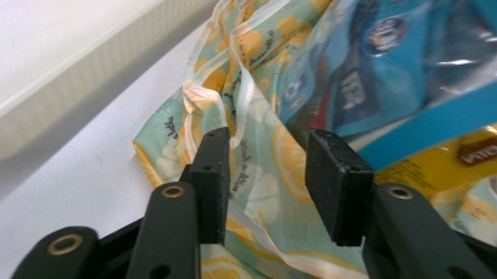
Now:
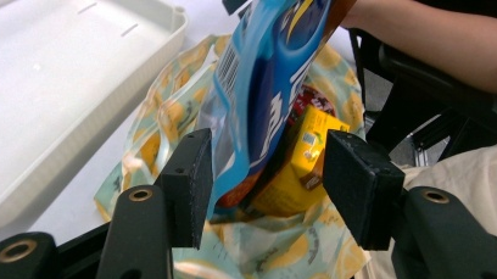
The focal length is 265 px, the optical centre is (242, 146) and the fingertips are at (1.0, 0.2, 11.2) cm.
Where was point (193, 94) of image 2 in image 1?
[275, 23]
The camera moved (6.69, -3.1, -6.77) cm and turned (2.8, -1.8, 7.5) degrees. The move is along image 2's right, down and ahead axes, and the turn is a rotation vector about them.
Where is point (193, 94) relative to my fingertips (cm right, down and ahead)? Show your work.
In image 1: (275, 23)
Lens distortion: small
With the camera's turn undone = (275, 23) rotated by (-2.8, 1.8, -7.5) degrees = (267, 34)
Disparity in x = 267 − 193 = 74 px
Pixels from centre = 267 − 242 = 25 px
Depth = (focal length × move right − pixels from centre × move ahead) / disparity = (265 × 6.69 − 25 × (-6.77)) / 74 = (1772.85 − (-169.25)) / 74 = 1942.1 / 74 = 26.2 cm
Right of the camera = (x − centre x) × depth / focal length = (193 − 242) × 26.2 / 265 = -4.8 cm
Down from the camera = (y − centre y) × depth / focal length = (94 − 146) × 26.2 / 265 = -5.1 cm
Offset = (right, down, depth) − fingertips = (-4.8, -5.1, 26.2) − (1.0, 0.2, 11.2) = (-5.8, -5.3, 15.0) cm
Would closing now pinch that exact spot? no
